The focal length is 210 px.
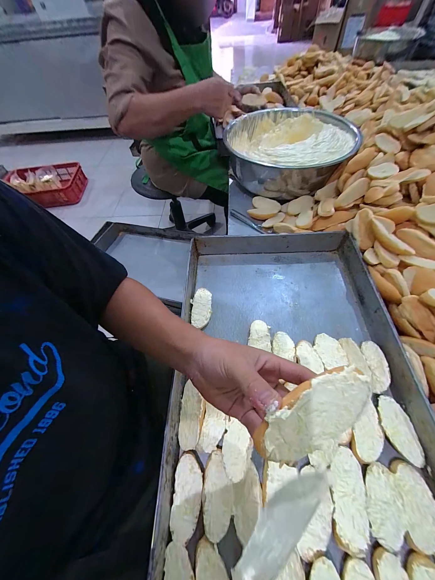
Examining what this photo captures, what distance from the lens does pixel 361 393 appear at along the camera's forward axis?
0.509ft

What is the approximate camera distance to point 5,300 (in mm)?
164

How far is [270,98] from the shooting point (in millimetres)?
992

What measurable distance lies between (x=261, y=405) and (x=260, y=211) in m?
0.545

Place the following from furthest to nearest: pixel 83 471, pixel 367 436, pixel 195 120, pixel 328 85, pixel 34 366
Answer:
1. pixel 328 85
2. pixel 195 120
3. pixel 367 436
4. pixel 83 471
5. pixel 34 366

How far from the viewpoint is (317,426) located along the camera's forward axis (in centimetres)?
15.7

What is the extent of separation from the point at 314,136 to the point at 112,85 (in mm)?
552

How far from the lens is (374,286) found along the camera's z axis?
39.2 centimetres

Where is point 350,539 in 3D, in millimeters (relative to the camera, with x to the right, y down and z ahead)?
(164, 309, 261)

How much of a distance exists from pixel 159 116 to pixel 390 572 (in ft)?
3.101

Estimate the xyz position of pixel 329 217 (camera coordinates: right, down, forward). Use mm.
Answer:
(272, -175, 515)

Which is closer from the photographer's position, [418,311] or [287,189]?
[418,311]

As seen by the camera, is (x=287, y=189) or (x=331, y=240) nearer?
(x=331, y=240)

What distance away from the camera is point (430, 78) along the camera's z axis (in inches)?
44.21

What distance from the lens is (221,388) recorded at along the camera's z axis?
0.747 ft

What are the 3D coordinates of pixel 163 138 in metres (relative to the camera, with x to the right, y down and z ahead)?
(-0.198, -0.562, 0.783)

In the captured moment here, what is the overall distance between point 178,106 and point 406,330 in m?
0.755

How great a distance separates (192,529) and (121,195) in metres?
2.060

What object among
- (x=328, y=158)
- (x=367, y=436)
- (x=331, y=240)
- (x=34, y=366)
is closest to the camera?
(x=34, y=366)

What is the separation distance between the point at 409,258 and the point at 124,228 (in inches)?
44.48

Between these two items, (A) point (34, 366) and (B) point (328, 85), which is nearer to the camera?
(A) point (34, 366)

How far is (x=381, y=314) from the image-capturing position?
0.375 meters

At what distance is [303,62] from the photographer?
111.9cm
